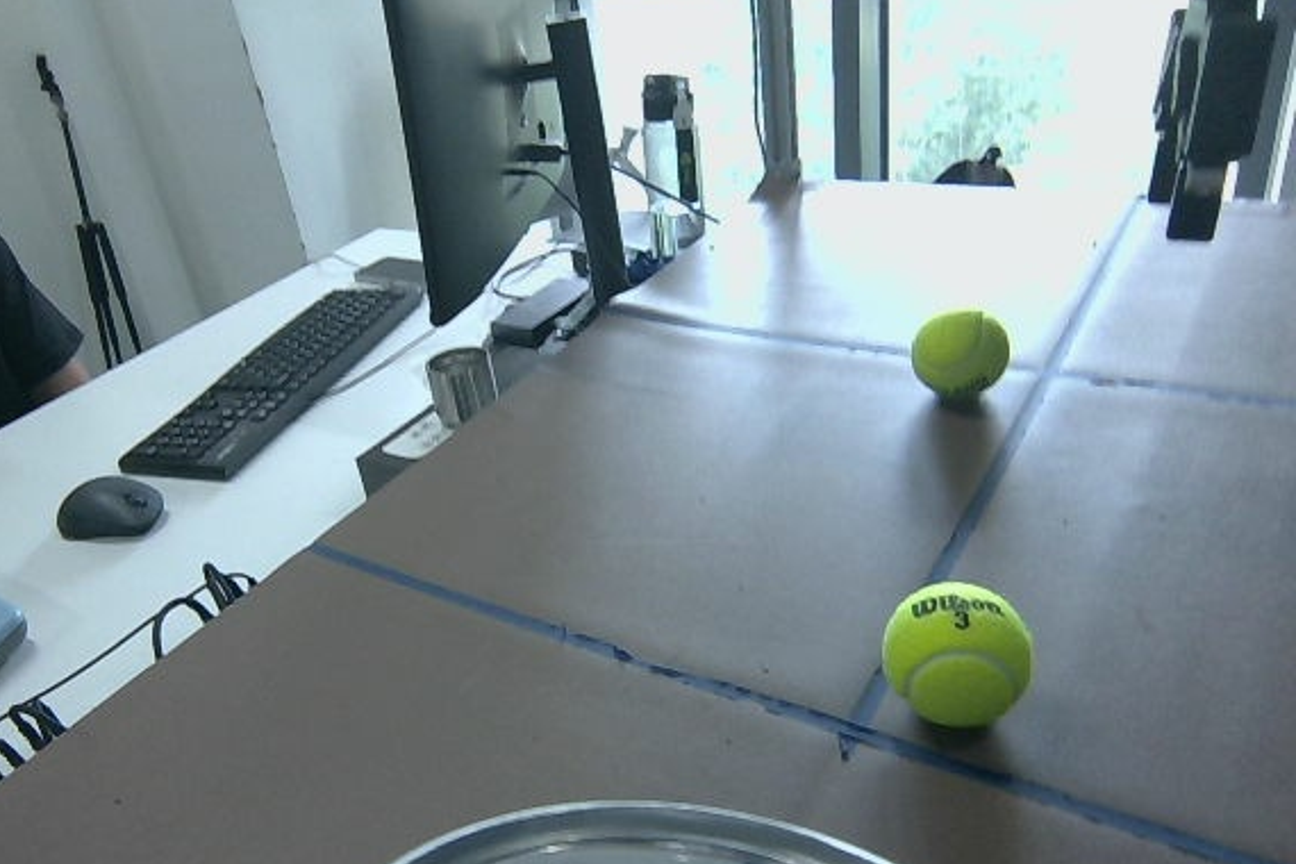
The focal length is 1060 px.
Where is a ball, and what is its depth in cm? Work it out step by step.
Position in the image: (956, 642)
Opposite edges: (909, 701), (1007, 603)
Span in pixels = sqrt((1007 - 909)^2 + (701 - 603)^2) = 139 px
Physical span ≈ 6.5 cm
Distance from the camera = focal length * physical span / span in pixels = 1060 * 6.5 / 139 = 49.6 cm
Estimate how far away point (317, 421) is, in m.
1.144
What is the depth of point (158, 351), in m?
1.395
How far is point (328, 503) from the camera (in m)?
0.992
